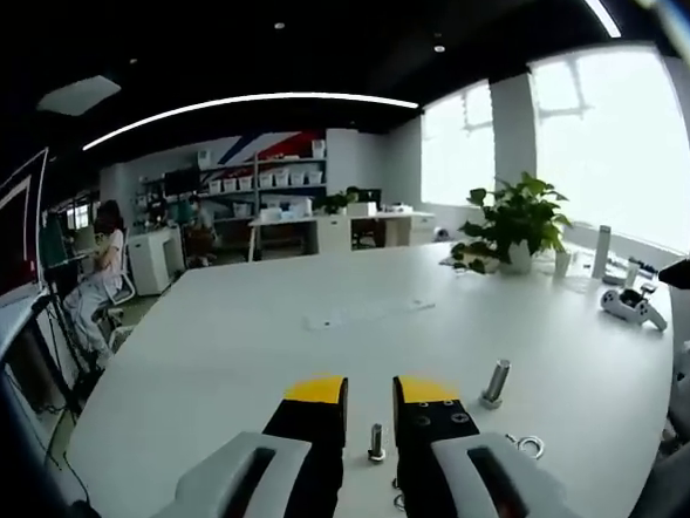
1. Measure the straight-line distance from the spot at x=245, y=217 to the spot at x=237, y=236. I need it in centimeters. Round it.
The spot at x=237, y=236 lies at a distance from the spot at x=245, y=217 of about 41 cm.
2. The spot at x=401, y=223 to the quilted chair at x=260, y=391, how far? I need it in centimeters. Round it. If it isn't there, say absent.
absent
3. Let me know the depth of the small stud at x=376, y=441. I need it in centimeters. Round it. If it isn't there, say absent.
Seen from the camera, the small stud at x=376, y=441 lies at a depth of 17 cm.
